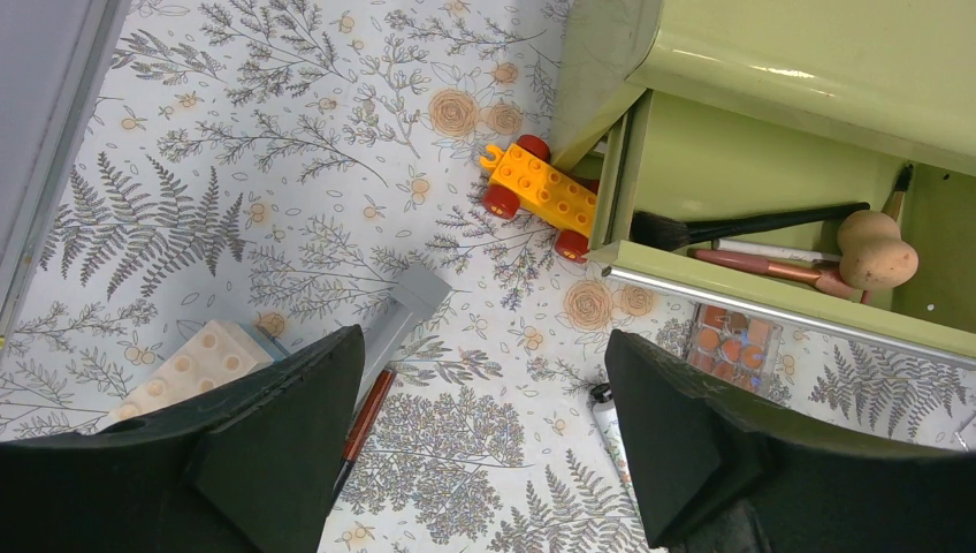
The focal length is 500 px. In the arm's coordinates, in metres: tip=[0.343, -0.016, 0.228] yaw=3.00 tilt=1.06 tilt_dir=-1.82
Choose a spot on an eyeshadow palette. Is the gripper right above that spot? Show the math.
Eyeshadow palette: pixel (733, 348)
Going straight down, the gripper lands at: (433, 359)
Error right in the image: about 0.238 m
Error up in the image: about 0.009 m
Image right, in the arm's axes = (cos(yaw), sin(yaw)) = (cos(3.00), sin(3.00)) = (-0.990, 0.141)
Image up, in the arm's axes = (-sin(yaw), cos(yaw)) = (-0.141, -0.990)
Move = error right * image right + error up * image up = 0.238 * (-0.990, 0.141) + 0.009 * (-0.141, -0.990) = (-0.237, 0.025) m
Target = tip + move = (0.343, -0.016) + (-0.237, 0.025) = (0.106, 0.009) m
Distance to move = sqrt((-0.237)^2 + 0.025^2) = 0.238 m
Lined up (within 0.02 m)? 0.238 >= 0.02, so no
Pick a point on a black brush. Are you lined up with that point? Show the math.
Black brush: pixel (662, 233)
Going straight down, the gripper lands at: (433, 359)
Error right in the image: about 0.132 m
Error up in the image: about 0.074 m
Image right, in the arm's axes = (cos(yaw), sin(yaw)) = (cos(3.00), sin(3.00)) = (-0.990, 0.141)
Image up, in the arm's axes = (-sin(yaw), cos(yaw)) = (-0.141, -0.990)
Move = error right * image right + error up * image up = 0.132 * (-0.990, 0.141) + 0.074 * (-0.141, -0.990) = (-0.141, -0.055) m
Target = tip + move = (0.343, -0.016) + (-0.141, -0.055) = (0.202, -0.071) m
Distance to move = sqrt((-0.141)^2 + (-0.055)^2) = 0.151 m
Lined up (within 0.02 m)? 0.151 >= 0.02, so no
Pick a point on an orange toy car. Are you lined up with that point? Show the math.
Orange toy car: pixel (526, 184)
Going straight down, the gripper lands at: (433, 359)
Error right in the image: about 0.061 m
Error up in the image: about 0.123 m
Image right, in the arm's axes = (cos(yaw), sin(yaw)) = (cos(3.00), sin(3.00)) = (-0.990, 0.141)
Image up, in the arm's axes = (-sin(yaw), cos(yaw)) = (-0.141, -0.990)
Move = error right * image right + error up * image up = 0.061 * (-0.990, 0.141) + 0.123 * (-0.141, -0.990) = (-0.078, -0.113) m
Target = tip + move = (0.343, -0.016) + (-0.078, -0.113) = (0.265, -0.129) m
Distance to move = sqrt((-0.078)^2 + (-0.113)^2) = 0.137 m
Lined up (within 0.02 m)? 0.137 >= 0.02, so no
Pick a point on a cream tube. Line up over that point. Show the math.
Cream tube: pixel (780, 252)
Going straight down, the gripper lands at: (433, 359)
Error right in the image: about 0.217 m
Error up in the image: about 0.066 m
Image right, in the arm's axes = (cos(yaw), sin(yaw)) = (cos(3.00), sin(3.00)) = (-0.990, 0.141)
Image up, in the arm's axes = (-sin(yaw), cos(yaw)) = (-0.141, -0.990)
Move = error right * image right + error up * image up = 0.217 * (-0.990, 0.141) + 0.066 * (-0.141, -0.990) = (-0.224, -0.035) m
Target = tip + move = (0.343, -0.016) + (-0.224, -0.035) = (0.119, -0.051) m
Distance to move = sqrt((-0.224)^2 + (-0.035)^2) = 0.227 m
Lined up before moving (within 0.02 m)? 0.227 >= 0.02, so no
